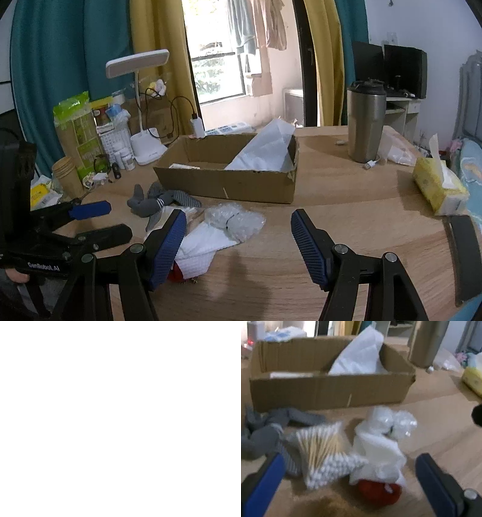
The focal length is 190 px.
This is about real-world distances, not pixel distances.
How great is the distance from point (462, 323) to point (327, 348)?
208.6 centimetres

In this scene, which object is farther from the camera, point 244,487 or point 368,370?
point 368,370

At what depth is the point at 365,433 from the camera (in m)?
0.234

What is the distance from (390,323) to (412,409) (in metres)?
1.180

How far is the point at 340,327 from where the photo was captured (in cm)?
100.9

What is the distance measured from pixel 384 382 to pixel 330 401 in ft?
0.284

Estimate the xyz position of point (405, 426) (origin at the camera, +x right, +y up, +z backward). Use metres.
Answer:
(0.059, -0.010, -0.246)

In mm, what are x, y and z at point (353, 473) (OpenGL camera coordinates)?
(-8, -57, -189)

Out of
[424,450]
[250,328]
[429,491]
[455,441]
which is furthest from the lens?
[250,328]

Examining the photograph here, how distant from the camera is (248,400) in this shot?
10.19 inches

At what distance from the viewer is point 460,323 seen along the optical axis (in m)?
1.727

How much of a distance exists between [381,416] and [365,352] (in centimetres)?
17.9

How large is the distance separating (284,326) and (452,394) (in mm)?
2529

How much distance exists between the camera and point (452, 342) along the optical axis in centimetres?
189.2

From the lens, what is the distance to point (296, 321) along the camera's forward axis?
82.65 inches

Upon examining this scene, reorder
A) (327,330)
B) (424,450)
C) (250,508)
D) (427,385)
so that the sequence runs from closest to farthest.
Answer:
(250,508) → (424,450) → (427,385) → (327,330)

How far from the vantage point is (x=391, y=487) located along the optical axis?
0.587ft

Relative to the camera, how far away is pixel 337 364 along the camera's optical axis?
32.3cm

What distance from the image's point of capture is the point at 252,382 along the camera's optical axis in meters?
0.199

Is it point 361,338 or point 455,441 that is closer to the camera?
point 455,441

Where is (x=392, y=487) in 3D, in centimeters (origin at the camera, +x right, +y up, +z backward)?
(3.2, -7.0, -17.9)

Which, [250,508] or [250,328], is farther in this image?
[250,328]

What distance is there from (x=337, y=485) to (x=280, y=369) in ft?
0.790
